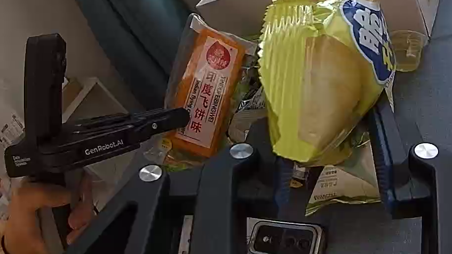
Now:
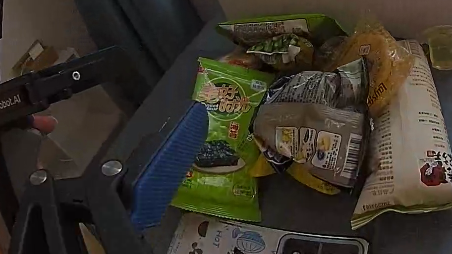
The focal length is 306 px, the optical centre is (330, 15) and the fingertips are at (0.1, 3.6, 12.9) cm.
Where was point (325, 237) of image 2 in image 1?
[289, 224]
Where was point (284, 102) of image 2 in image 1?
[250, 109]
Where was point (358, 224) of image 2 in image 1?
[310, 212]
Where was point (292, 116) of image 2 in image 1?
[257, 121]
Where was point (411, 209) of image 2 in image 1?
[354, 200]
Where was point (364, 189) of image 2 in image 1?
[317, 182]
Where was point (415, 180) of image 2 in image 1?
[355, 174]
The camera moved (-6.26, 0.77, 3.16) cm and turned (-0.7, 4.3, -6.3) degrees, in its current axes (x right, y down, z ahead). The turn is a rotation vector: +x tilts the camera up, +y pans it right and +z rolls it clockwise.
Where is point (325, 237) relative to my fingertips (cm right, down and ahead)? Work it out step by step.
In image 1: (289, 224)
Lens distortion: too large to triangulate
Estimated depth ≈ 16.8 cm
Right of the camera ≈ -0.3 cm
Down from the camera ≈ 15.2 cm
From the fingertips = (right, down, depth) - fingertips = (-0.3, 15.2, 16.8) - (0.1, 3.6, 12.9) = (-0.4, 11.6, 3.9) cm
Between the fingers? no
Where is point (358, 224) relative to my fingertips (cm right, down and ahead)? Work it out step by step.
In image 1: (310, 212)
Lens distortion: too large to triangulate
Estimated depth ≈ 16.2 cm
Right of the camera ≈ 1.8 cm
Down from the camera ≈ 13.4 cm
From the fingertips = (right, down, depth) - fingertips = (1.8, 13.4, 16.2) - (0.1, 3.6, 12.9) = (1.7, 9.8, 3.3) cm
Between the fingers? no
